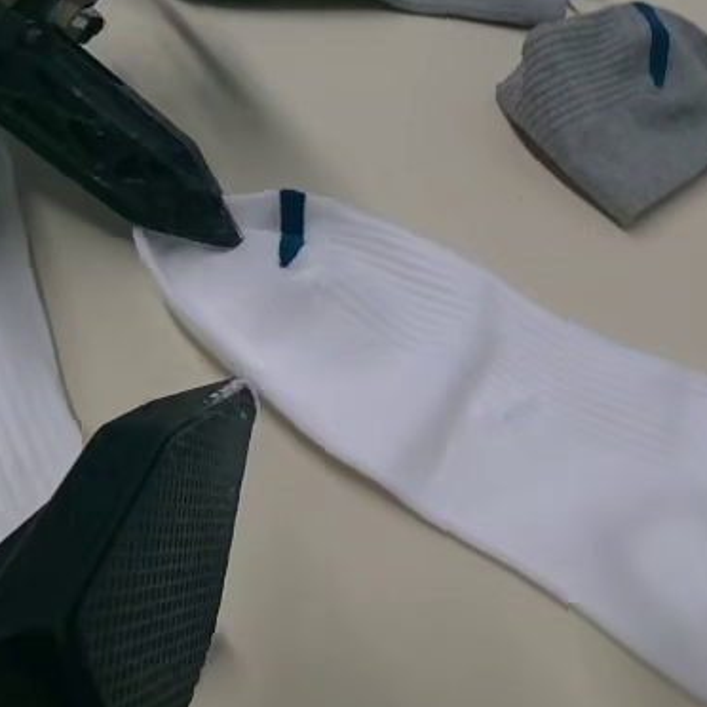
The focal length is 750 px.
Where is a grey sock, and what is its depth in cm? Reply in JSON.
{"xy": [622, 92], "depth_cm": 28.5}
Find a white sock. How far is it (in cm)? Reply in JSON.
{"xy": [601, 466], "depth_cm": 20.8}
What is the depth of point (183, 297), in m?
0.207
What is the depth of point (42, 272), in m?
0.199
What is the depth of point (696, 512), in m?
0.202
